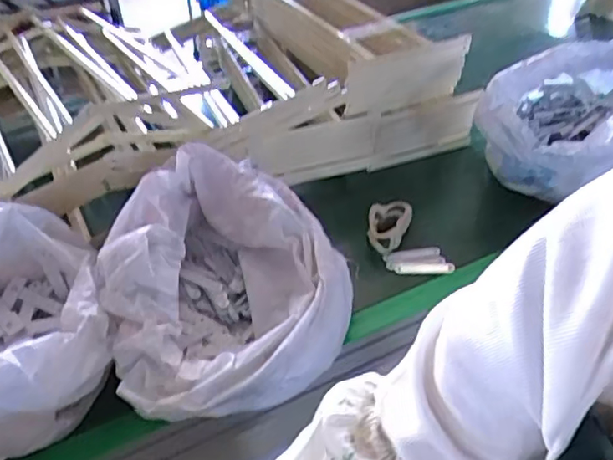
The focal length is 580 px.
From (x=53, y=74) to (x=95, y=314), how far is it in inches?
39.77

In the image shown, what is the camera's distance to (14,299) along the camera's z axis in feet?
2.581

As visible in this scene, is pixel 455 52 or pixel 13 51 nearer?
pixel 455 52

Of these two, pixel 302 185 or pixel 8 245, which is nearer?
pixel 8 245

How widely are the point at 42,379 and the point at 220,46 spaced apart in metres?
1.000

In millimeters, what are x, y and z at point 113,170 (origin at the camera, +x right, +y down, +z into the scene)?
(-309, -96, 921)

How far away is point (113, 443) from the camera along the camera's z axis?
68.1cm

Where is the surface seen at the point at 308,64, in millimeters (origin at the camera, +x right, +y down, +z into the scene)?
(4, -388, 1353)

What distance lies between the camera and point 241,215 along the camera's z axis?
33.20 inches

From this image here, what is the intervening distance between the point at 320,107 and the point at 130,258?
0.449m

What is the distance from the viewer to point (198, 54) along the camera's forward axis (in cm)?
146.9

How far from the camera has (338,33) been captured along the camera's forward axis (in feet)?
3.393

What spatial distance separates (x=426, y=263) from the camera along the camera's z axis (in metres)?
0.886

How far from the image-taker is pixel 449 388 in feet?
0.854

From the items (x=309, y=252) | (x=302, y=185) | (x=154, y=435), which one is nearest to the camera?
(x=154, y=435)

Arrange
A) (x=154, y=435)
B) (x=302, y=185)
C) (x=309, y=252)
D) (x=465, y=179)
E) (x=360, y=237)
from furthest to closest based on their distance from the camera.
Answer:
(x=465, y=179), (x=302, y=185), (x=360, y=237), (x=309, y=252), (x=154, y=435)

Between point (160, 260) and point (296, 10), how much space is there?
0.747 metres

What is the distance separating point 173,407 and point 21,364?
15.8 centimetres

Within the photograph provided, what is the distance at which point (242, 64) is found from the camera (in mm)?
1459

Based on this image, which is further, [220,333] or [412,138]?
[412,138]

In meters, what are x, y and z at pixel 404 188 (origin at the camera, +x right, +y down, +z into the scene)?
(0.199, -0.084, 1.172)

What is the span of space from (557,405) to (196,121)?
0.816 metres

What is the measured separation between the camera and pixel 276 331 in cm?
67.6
